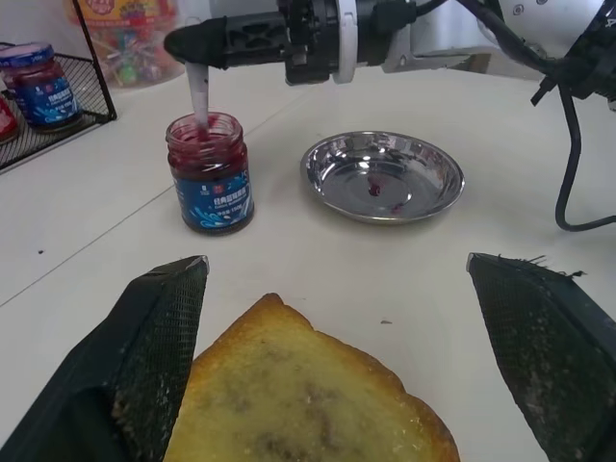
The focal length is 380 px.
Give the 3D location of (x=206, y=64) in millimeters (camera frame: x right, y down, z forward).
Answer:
(-71, -118, 264)

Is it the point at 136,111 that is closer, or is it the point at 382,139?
the point at 382,139

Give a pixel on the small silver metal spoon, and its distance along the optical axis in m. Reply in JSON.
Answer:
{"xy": [200, 95], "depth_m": 0.270}

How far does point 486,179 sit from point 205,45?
0.275 meters

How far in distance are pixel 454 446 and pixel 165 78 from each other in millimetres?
587

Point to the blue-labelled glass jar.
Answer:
(211, 174)

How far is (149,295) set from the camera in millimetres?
70

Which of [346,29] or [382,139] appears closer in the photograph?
[346,29]

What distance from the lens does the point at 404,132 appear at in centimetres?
43.7

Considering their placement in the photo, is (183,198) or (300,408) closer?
(300,408)

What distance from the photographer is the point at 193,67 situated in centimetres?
26.4

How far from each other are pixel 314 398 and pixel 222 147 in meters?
0.169

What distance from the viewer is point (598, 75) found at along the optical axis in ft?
0.712

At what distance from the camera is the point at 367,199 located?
0.335 m

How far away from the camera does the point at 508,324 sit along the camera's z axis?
8.3 centimetres

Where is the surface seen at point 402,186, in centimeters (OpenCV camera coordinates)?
(8.6, -4.3, 34.8)

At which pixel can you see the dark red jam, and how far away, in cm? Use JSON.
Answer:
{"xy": [200, 143], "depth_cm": 25.2}

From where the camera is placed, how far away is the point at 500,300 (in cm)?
8.7

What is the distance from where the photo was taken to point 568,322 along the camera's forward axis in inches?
2.54

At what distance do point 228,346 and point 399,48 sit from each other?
8.34 inches
